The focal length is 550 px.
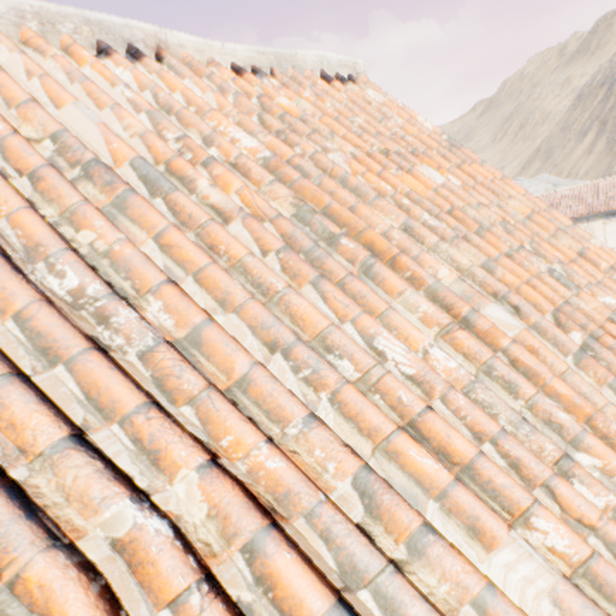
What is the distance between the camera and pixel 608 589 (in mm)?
1421

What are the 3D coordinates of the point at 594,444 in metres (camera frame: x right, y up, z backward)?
(1.09, -0.52, -1.94)

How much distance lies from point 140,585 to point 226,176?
189 cm

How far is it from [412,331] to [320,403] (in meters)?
0.62

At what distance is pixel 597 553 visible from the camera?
148 centimetres

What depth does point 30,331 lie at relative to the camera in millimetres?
1502

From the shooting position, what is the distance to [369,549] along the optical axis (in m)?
1.27

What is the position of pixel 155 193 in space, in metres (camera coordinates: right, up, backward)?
(-0.57, 0.42, -2.29)

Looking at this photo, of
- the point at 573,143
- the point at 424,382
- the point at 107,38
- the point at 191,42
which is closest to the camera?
the point at 424,382

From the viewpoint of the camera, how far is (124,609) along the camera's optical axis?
1.02 m

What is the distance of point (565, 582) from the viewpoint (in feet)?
4.44

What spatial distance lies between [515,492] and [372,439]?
48 centimetres

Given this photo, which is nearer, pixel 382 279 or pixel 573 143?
pixel 382 279

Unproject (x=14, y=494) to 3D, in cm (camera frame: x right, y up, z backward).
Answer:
(-58, -38, -112)

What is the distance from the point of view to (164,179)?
232 centimetres

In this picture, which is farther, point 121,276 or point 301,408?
point 121,276

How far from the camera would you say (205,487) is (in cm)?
126

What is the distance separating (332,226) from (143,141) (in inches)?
34.5

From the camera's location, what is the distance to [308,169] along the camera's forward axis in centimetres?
303

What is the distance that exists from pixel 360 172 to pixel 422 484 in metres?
2.14

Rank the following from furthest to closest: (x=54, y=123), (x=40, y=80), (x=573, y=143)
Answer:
(x=573, y=143) → (x=40, y=80) → (x=54, y=123)

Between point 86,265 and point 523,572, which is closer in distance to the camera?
point 523,572

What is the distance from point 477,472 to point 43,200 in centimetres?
171
